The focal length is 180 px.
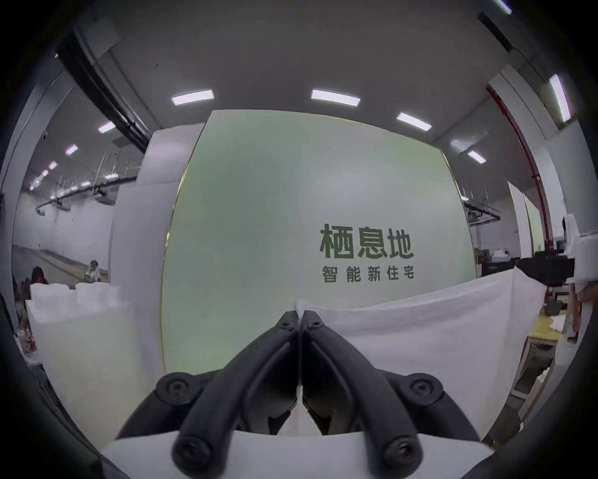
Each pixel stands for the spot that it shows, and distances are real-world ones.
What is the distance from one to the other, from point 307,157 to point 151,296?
0.617 meters

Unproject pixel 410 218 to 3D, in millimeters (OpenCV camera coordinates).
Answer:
(377, -75, 524)

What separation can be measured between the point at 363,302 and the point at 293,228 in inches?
10.46

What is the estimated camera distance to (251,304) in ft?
1.272

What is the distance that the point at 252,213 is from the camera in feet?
1.474

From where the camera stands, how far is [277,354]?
70mm

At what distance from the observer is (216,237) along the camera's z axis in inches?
16.45

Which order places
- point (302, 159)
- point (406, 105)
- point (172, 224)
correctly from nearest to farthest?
point (172, 224) < point (302, 159) < point (406, 105)

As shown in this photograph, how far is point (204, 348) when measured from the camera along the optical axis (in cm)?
33.8

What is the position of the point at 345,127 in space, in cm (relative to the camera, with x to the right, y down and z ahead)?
(18.3, -44.7, 59.9)

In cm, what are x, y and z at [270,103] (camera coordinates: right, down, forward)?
(-71.6, -346.0, 357.2)

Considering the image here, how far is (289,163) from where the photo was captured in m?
0.510

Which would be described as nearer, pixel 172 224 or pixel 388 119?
pixel 172 224

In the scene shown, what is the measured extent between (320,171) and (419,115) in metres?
5.445

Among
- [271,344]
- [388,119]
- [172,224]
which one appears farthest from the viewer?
[388,119]

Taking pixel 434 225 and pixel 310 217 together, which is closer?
pixel 310 217

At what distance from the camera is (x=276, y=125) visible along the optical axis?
1.806 ft

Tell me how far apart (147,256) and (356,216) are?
0.664 metres

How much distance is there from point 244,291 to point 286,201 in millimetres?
256

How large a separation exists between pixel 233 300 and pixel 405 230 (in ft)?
1.771

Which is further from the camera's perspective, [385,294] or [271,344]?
[385,294]

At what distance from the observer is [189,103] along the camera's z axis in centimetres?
312.0

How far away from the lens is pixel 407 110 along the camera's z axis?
3.315 meters
